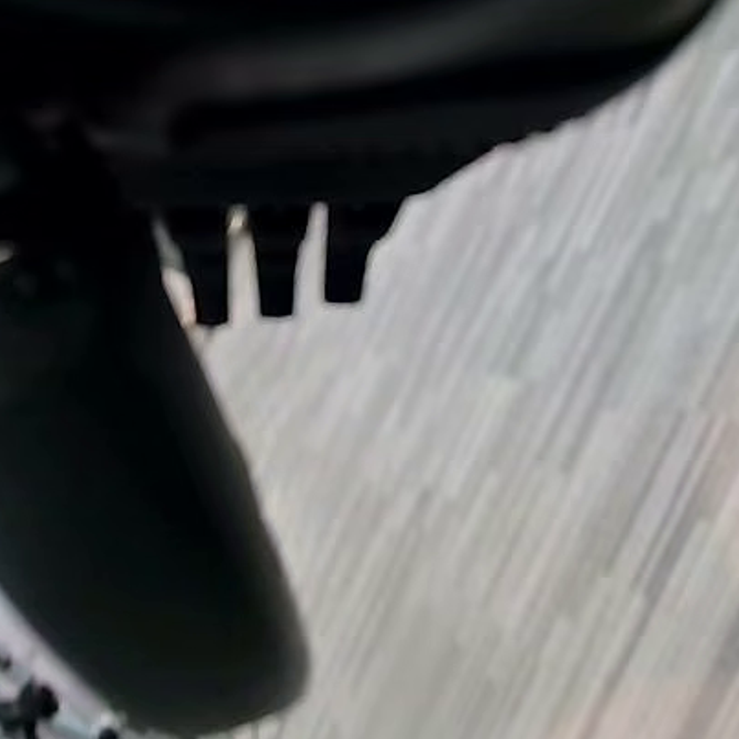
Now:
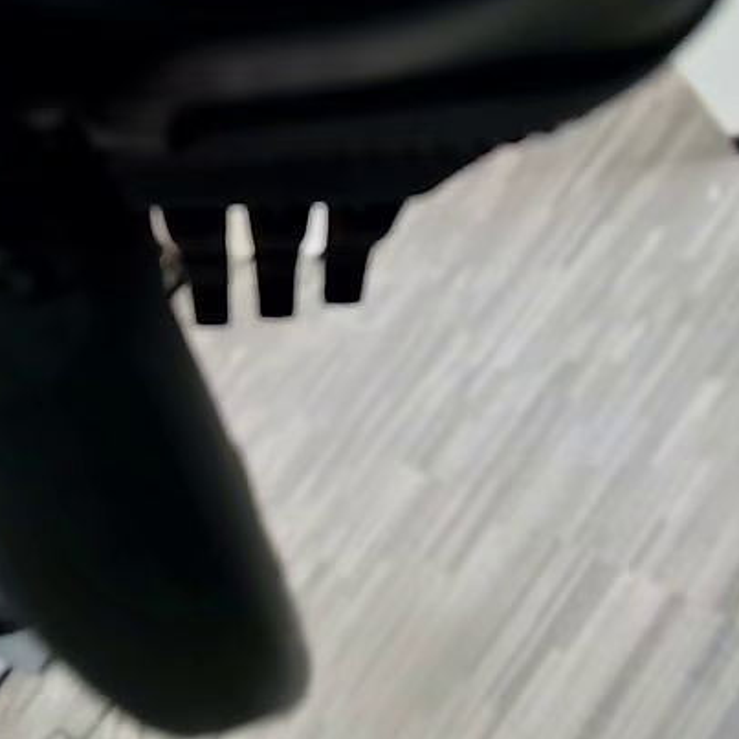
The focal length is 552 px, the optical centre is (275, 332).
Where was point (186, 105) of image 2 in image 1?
on the gripper
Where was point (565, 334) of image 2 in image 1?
[634, 193]
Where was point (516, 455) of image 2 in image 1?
[606, 331]
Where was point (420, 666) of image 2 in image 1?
[550, 560]
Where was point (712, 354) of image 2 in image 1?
out of view
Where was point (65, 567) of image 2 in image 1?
on the gripper
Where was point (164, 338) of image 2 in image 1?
on the gripper
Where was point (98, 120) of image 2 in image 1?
on the gripper
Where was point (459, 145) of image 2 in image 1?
on the gripper
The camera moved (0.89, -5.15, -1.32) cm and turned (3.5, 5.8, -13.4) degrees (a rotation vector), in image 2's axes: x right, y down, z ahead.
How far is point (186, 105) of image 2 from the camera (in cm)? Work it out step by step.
Same point in image 1: it moves with the camera, so can't triangulate
Depth ≈ 5.7 cm
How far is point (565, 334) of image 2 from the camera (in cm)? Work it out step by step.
Same point in image 1: (634, 193)
Lens distortion: small
Corrected for the turn = (634, 193) rotated by (-3.5, -5.8, 13.4) degrees = (574, 310)
Parallax in y = 310 − 334 = -24 px
Pixels from centre = 310 − 332 = -22 px
Depth = (focal length × move down − pixels from centre × move ahead) ÷ parallax = (552 × (-5.15) − (-22) × (-1.32)) ÷ (-24) = (-2842.8 − 29.04) ÷ (-24) = -2871.84 ÷ (-24) = 119.7 cm
